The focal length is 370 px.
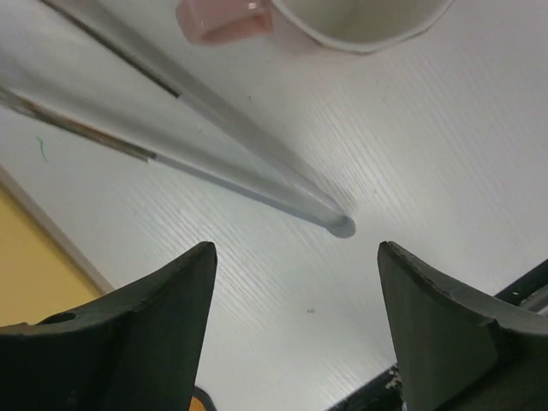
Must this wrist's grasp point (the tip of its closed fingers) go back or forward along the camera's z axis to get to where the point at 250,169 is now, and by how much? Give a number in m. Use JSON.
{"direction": "forward", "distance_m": 0.117}

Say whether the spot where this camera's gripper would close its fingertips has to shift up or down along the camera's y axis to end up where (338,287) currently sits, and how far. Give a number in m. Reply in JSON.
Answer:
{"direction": "down", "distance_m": 0.048}

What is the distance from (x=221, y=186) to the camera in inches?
10.58

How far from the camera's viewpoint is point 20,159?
0.857ft

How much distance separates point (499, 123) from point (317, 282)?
18.2 cm

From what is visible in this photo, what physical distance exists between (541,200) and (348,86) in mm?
181

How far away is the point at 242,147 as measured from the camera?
0.858 feet

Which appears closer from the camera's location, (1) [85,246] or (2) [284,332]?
(1) [85,246]

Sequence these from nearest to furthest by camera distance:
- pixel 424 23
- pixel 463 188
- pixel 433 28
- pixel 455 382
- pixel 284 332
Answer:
pixel 455 382
pixel 424 23
pixel 433 28
pixel 463 188
pixel 284 332

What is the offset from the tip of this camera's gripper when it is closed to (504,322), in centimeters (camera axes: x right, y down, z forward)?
(3.5, 0.5, -8.2)

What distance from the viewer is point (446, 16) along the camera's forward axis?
0.240m

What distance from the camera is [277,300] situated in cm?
29.5

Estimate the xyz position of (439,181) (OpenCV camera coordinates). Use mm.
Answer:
(126, -18, 271)

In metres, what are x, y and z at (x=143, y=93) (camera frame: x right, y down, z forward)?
(-0.086, -0.074, 0.251)

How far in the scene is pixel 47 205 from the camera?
270 millimetres

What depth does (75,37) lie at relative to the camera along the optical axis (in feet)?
0.792

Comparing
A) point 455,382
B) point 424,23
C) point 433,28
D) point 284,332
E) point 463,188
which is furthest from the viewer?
point 284,332

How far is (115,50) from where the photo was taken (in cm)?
24.4

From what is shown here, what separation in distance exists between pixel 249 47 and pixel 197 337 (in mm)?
190

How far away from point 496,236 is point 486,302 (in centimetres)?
24.0

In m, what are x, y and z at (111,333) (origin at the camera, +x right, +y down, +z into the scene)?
(-0.029, 0.023, 0.069)

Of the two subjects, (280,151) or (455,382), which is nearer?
(455,382)

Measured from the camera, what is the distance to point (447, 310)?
0.256ft

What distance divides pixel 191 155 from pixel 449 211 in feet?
0.648

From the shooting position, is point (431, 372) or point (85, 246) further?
point (85, 246)

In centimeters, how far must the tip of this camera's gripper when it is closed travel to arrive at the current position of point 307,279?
14.9

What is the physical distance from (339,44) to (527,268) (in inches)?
10.52
